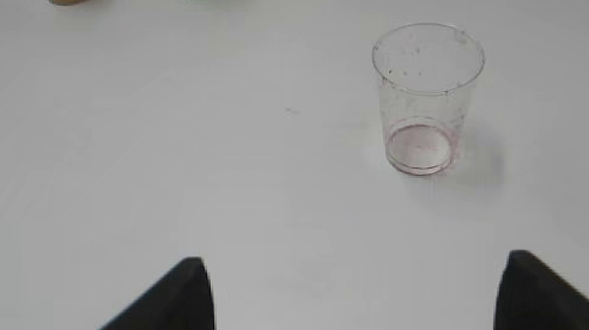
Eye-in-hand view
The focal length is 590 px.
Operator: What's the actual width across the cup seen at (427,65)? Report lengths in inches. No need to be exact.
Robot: Close to 2 inches.
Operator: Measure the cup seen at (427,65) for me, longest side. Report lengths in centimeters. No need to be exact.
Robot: Maybe 11 centimeters.
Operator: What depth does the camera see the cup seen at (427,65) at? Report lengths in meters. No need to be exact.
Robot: Roughly 0.42 meters.
